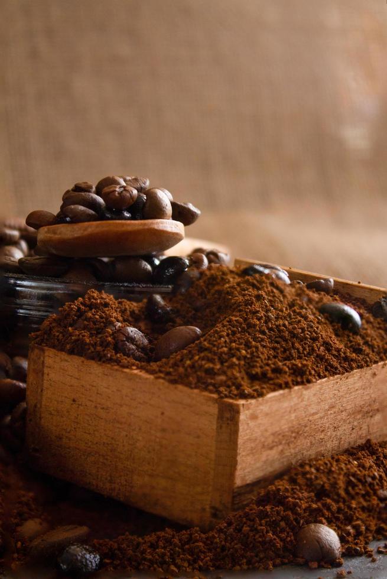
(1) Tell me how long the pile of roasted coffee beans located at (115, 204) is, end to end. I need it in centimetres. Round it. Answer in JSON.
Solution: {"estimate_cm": 5}
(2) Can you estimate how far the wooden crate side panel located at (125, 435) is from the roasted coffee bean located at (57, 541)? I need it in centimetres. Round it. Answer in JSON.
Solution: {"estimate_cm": 3}
